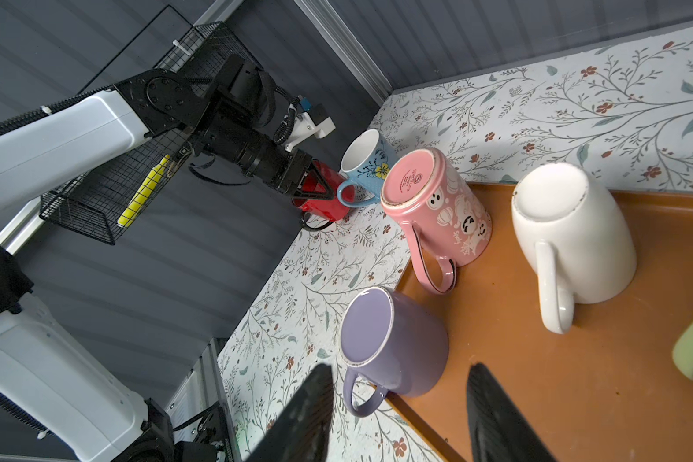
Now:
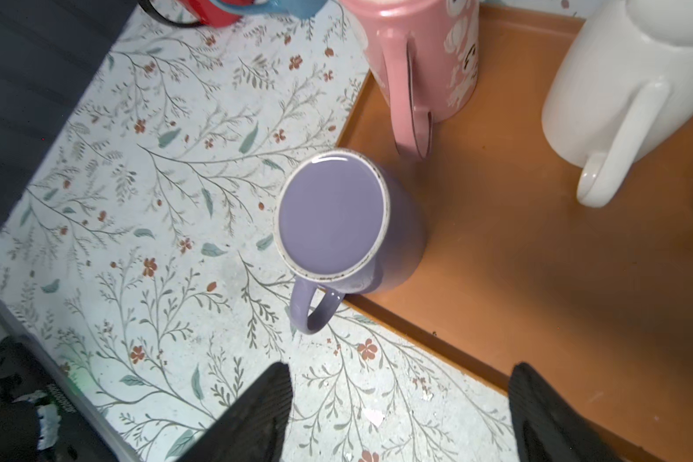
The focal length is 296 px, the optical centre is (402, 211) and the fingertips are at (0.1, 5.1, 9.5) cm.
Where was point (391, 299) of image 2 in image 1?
[420, 404]
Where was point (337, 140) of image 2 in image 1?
[399, 279]
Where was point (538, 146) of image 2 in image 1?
[532, 282]
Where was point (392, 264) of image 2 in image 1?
[417, 370]
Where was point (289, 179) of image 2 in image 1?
[350, 304]
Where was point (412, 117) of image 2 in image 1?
[426, 266]
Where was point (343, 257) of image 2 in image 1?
[366, 352]
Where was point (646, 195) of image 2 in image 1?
[624, 326]
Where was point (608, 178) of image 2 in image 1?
[546, 308]
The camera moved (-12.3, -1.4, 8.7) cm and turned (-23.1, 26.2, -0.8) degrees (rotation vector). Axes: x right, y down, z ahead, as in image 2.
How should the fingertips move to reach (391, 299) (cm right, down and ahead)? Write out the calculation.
Same point in image 1: (420, 404)
Lens distortion: small
With the camera's turn undone = (420, 404) rotated by (23.1, -26.2, 0.8) degrees = (283, 269)
Disparity in x = 283 - 391 = -108 px
Pixels from centre = 283 - 402 = -119 px
Depth = (focal length * move right - pixels from centre * move ahead) / disparity = (296 * (-12.3) - (-119) * 8.7) / (-108) = (-3640.8 - (-1035.3)) / (-108) = -2605.5 / (-108) = 24.1 cm
Right of the camera ~ -0.9 cm
Down from the camera ~ 6.7 cm
From the fingertips = (right, down, depth) - fingertips = (-0.9, 6.7, 24.1) - (0.1, 5.1, 9.5) = (-1.0, 1.6, 14.6) cm
If I closed now, would that point be between the fingertips? no
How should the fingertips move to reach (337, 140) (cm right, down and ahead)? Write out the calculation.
Same point in image 1: (399, 279)
Lens distortion: small
With the camera's turn undone = (399, 279) rotated by (23.1, -26.2, 0.8) degrees = (251, 155)
Disparity in x = 251 - 337 = -86 px
Pixels from centre = 251 - 402 = -151 px
Depth = (focal length * move right - pixels from centre * move ahead) / disparity = (296 * (-12.3) - (-151) * 8.7) / (-86) = (-3640.8 - (-1313.7)) / (-86) = -2327.1 / (-86) = 27.1 cm
Right of the camera ~ -6.0 cm
Down from the camera ~ -6.1 cm
From the fingertips = (right, down, depth) - fingertips = (-6.0, -6.1, 27.1) - (0.1, 5.1, 9.5) = (-6.1, -11.2, 17.6) cm
If I closed now, would that point be between the fingertips? no
